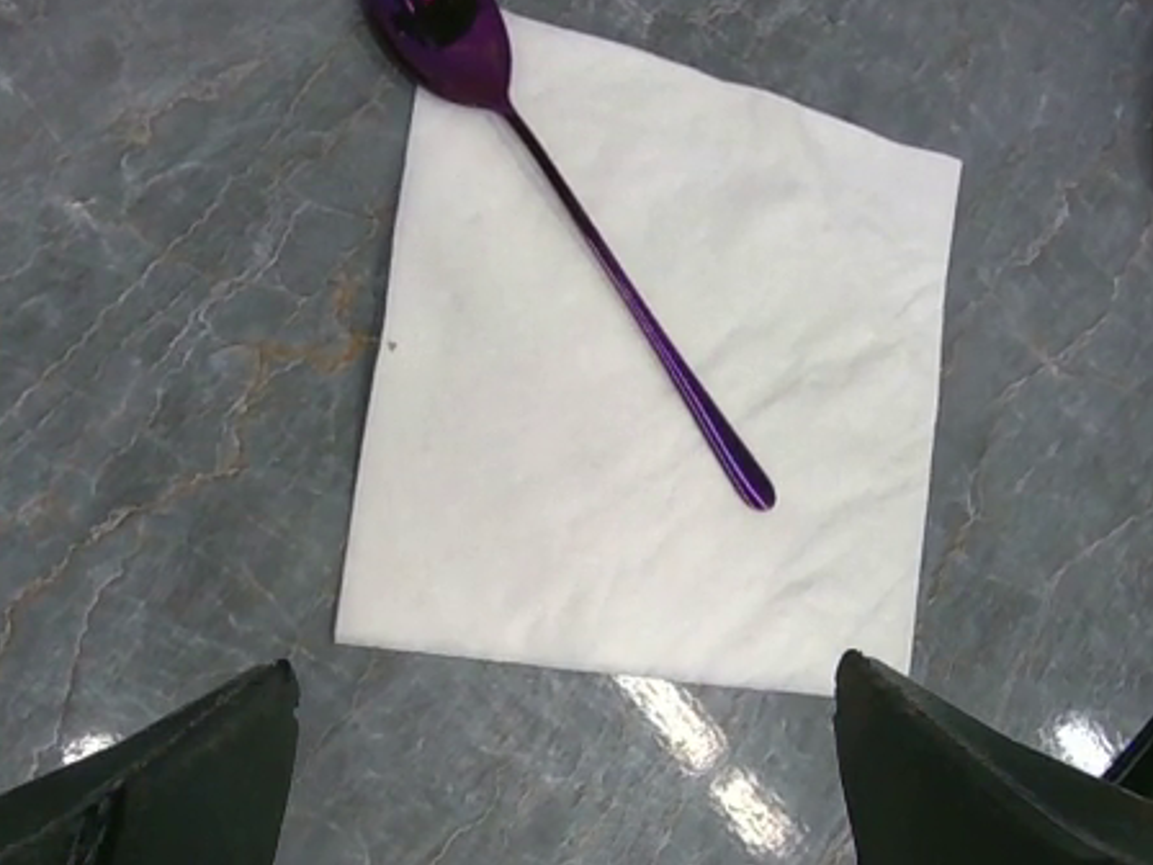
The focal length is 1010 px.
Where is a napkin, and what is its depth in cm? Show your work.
Location: (549, 518)
Edges: (619, 672), (689, 71)
Size in the image = √((689 - 619)² + (672 - 71)²) = 605 px
Physical size ≈ 20.4 cm
Distance from the camera = focal length · physical size / size in the image = 1010 · 20.4 / 605 = 34.1 cm
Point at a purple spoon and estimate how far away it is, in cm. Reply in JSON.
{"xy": [436, 16], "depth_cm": 29.7}
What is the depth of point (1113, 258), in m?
0.400
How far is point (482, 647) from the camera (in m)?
0.314
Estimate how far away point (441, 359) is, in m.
0.311
